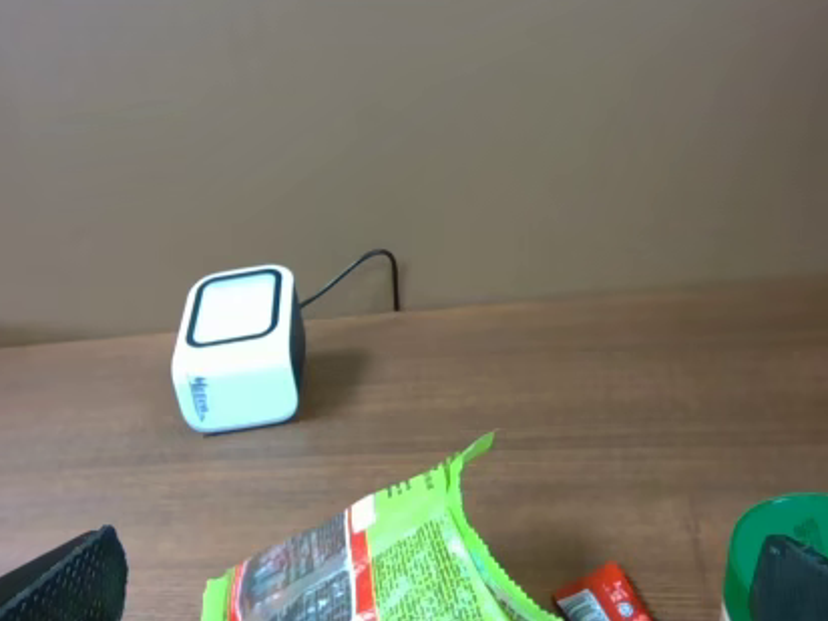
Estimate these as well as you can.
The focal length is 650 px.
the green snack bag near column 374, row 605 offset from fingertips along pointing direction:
112 millimetres
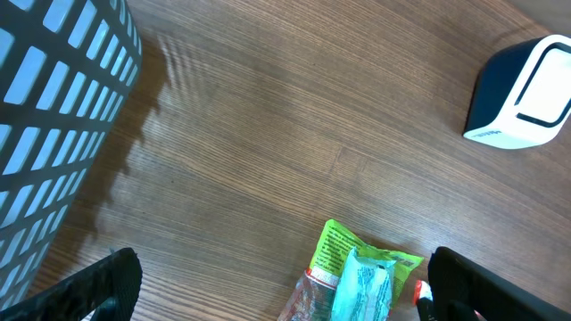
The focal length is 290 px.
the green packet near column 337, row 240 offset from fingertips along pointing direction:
191 millimetres
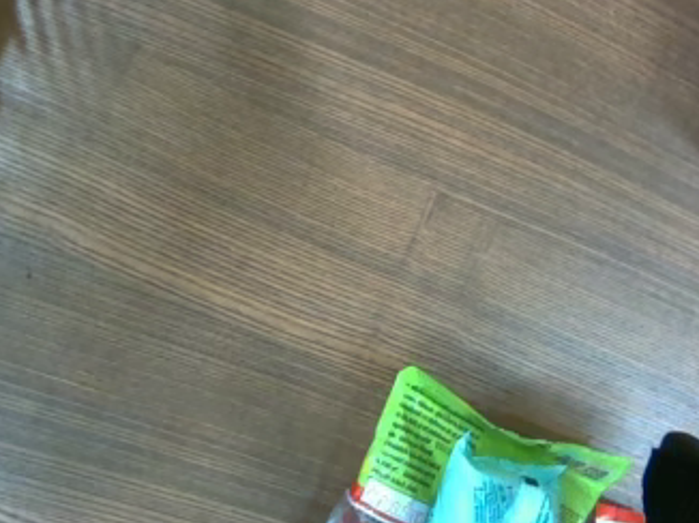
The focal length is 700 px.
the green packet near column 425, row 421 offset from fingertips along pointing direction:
189 millimetres
